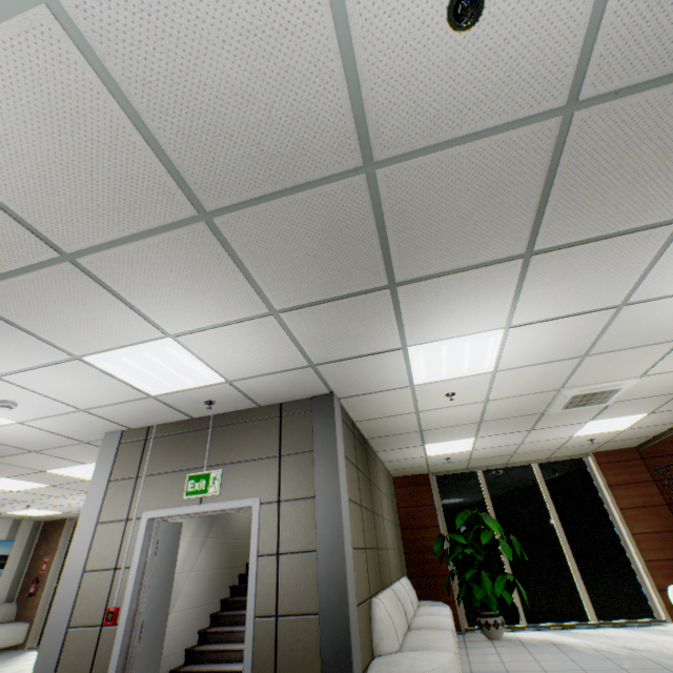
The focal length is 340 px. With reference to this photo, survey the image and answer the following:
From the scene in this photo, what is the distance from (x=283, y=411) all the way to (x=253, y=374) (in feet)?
2.81

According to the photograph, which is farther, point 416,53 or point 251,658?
point 251,658

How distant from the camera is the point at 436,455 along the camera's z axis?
7.59 metres

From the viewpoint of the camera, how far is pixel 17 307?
8.38 feet

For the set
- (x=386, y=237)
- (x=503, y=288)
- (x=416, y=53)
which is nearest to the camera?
(x=416, y=53)

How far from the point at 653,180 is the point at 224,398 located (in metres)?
4.29

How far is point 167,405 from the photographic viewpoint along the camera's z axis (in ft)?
14.0

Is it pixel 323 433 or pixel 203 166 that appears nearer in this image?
pixel 203 166

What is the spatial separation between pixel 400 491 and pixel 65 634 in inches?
286

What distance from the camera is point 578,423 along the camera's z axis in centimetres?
625

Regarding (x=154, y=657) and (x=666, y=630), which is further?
(x=666, y=630)

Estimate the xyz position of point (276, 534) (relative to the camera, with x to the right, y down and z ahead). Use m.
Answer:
(-0.65, 2.13, 3.61)

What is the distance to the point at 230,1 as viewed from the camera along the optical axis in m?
1.25

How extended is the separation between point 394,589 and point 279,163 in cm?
598

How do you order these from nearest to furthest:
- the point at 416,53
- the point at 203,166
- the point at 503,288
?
the point at 416,53, the point at 203,166, the point at 503,288

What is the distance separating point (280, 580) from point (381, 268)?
322 cm

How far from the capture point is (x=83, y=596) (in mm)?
3803

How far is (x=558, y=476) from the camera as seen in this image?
335 inches

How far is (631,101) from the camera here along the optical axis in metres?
1.64

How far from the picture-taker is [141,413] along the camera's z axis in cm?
441

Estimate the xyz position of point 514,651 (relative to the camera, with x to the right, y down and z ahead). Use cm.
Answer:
(301, 533, 569)

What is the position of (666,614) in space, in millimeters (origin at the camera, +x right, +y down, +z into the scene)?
(6582, 5553, 6719)

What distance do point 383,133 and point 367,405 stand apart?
364 cm
